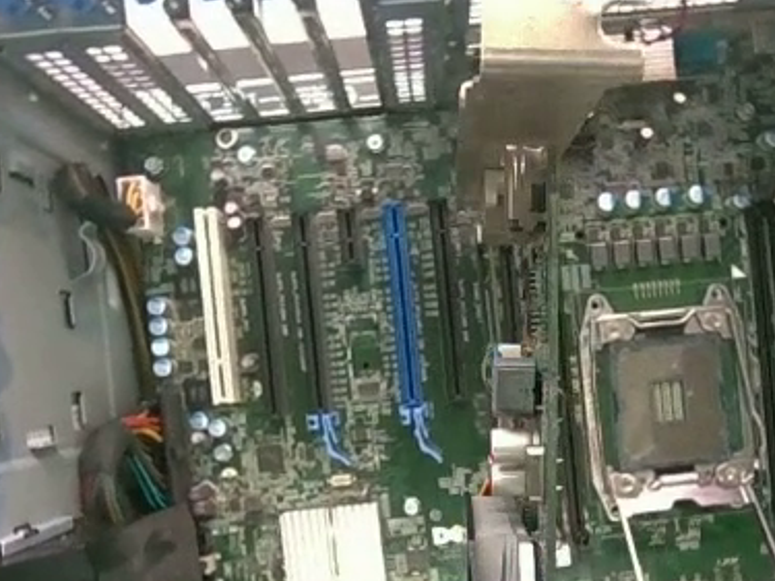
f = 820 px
Input: Set the gripper width for the CPU socket: how wide is it?
Output: 7.7 cm
Input: How far would I have to move to get from the CPU socket at (672, 420) to the motherboard at (337, 327) in a straight line?
Output: 15.8 cm
Input: i need the depth for the CPU socket
Output: 37.1 cm
